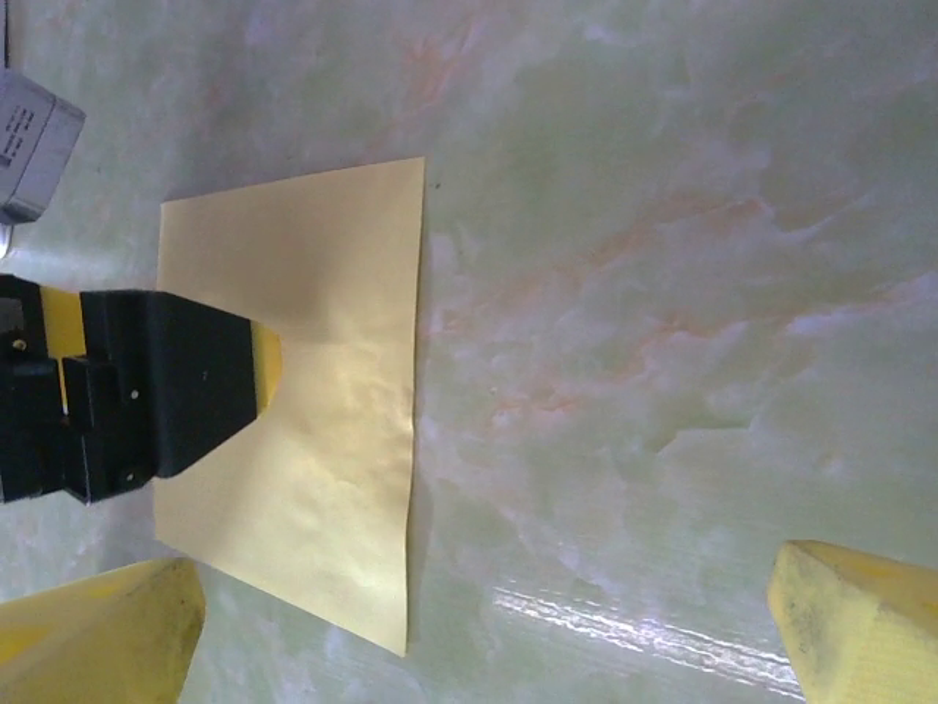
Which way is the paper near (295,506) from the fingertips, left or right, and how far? About 0.084 m to the left.
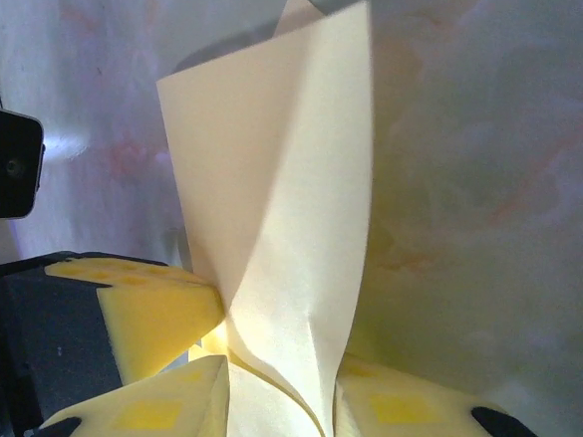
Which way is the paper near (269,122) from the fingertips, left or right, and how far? About 0.001 m to the left.
